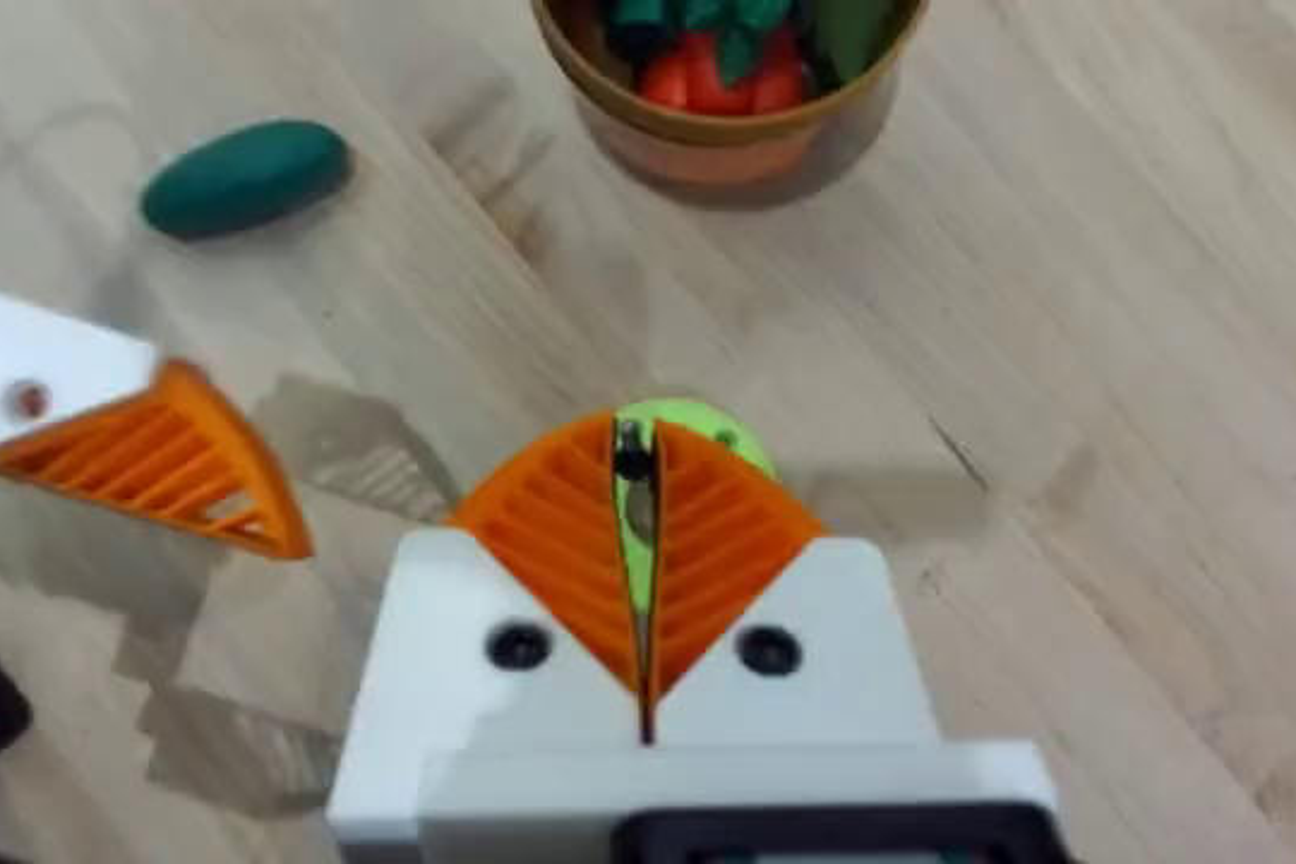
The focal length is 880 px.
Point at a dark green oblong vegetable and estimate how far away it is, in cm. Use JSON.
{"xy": [246, 176], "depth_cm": 35.8}
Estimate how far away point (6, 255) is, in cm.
38.7
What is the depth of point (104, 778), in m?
0.371
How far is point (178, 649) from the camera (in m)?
0.374
